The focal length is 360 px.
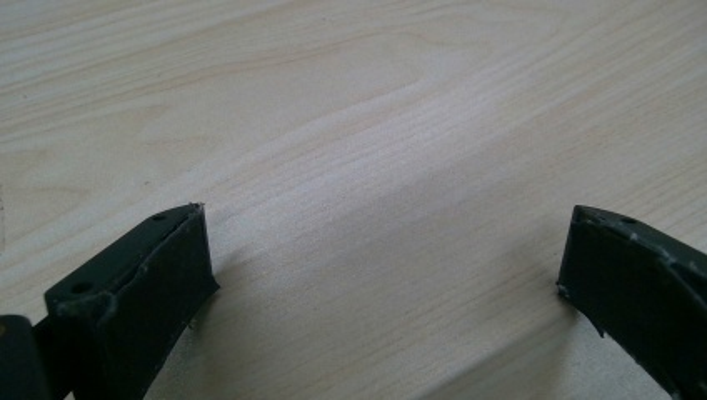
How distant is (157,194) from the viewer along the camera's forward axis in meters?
0.139

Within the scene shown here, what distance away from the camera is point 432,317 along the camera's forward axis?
12.3cm

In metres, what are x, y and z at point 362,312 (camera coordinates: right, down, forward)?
(0.003, 0.038, 0.123)

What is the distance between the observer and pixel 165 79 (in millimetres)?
161

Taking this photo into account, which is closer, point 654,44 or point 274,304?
point 274,304

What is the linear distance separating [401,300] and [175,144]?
108 mm

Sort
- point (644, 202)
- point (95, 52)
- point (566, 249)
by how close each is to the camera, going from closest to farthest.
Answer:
1. point (566, 249)
2. point (644, 202)
3. point (95, 52)

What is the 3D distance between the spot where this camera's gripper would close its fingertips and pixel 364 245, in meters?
0.021

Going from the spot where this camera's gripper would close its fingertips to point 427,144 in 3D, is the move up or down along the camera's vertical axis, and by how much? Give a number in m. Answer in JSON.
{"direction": "up", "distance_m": 0.030}

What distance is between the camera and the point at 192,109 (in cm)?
15.4

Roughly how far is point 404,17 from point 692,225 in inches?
5.86

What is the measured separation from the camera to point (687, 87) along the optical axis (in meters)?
0.162

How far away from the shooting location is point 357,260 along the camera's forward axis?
0.130 metres

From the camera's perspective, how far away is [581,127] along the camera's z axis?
0.501ft

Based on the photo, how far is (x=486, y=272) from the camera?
129 mm

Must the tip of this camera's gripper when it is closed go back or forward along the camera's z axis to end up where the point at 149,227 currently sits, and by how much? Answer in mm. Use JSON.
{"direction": "back", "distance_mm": 33}

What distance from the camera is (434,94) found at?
15.8 cm

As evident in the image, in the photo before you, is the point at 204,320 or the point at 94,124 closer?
the point at 204,320

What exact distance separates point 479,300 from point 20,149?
0.188 m

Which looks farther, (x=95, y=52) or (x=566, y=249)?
(x=95, y=52)

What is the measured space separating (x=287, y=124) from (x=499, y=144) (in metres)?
0.088

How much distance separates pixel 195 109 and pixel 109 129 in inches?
1.42

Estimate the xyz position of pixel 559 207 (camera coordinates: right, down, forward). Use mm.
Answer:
(79, 3, 139)

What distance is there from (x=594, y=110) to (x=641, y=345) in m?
0.115

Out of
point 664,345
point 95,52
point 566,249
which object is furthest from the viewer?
point 95,52

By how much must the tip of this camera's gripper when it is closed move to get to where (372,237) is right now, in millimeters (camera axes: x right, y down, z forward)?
(-3, 6, 20)

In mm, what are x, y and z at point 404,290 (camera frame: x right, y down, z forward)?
(18, 32, 126)
